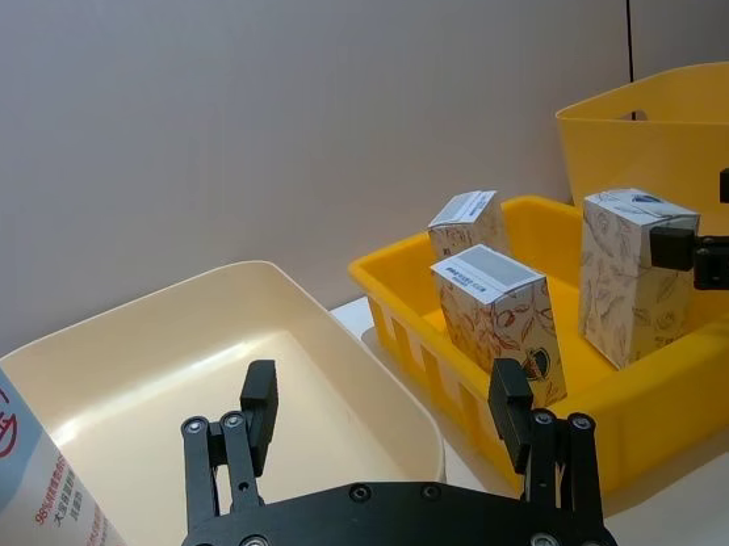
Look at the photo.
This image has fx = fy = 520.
Which is the more faraway one, point (280, 208) or point (654, 234)? point (280, 208)
depth of the cream tub located at (212, 343)
In cm, please. Round it. Leave out the unit. 47
How long would a straight line from the cream tub located at (212, 343) to point (15, 377) be in cm? Round it. Leave out the unit. 15
What depth would a depth sensor at the camera report for point (15, 377) in cm? Round it. Leave out the unit. 41
Point (30, 200) — depth in cm? Round it. Leave out the unit. 40
What distance is there between point (343, 54) and point (30, 200) in cm? Round it. Leave out the unit. 28
